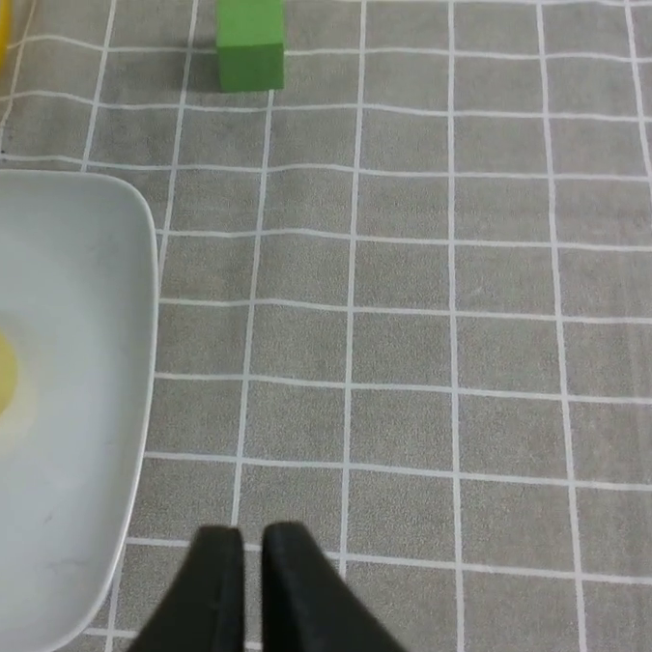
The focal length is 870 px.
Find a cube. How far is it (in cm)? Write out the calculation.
Position in the image: (250, 46)
Edges: (216, 45), (283, 45)
Size in pixels = 283 − 216 = 67 px
Real size ≈ 3.5 cm
Depth = focal length × real size ÷ size in pixels = 870 × 3.5 ÷ 67 = 45.4 cm
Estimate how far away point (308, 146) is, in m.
0.47
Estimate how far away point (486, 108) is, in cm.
47.2
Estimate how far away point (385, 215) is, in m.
0.45
